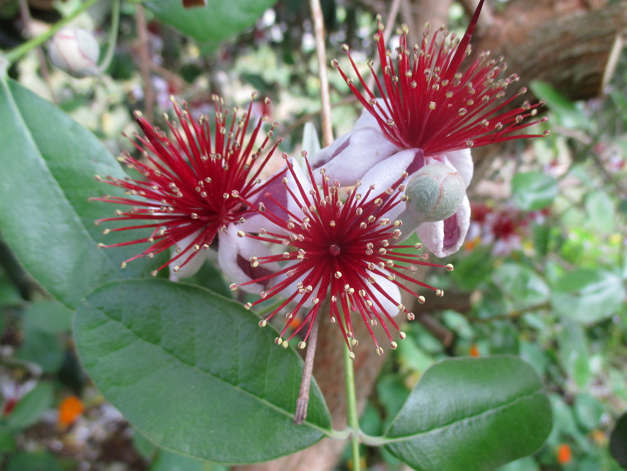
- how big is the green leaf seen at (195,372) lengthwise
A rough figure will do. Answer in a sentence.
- The longest side of the green leaf seen at (195,372) is approximately 2 inches.
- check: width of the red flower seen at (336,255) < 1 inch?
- no
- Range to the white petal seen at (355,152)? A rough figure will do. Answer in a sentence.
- The distance between the lens and the white petal seen at (355,152) is 5 inches.
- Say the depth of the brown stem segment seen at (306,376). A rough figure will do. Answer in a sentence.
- Relative to the camera, the brown stem segment seen at (306,376) sits at a depth of 4 inches.
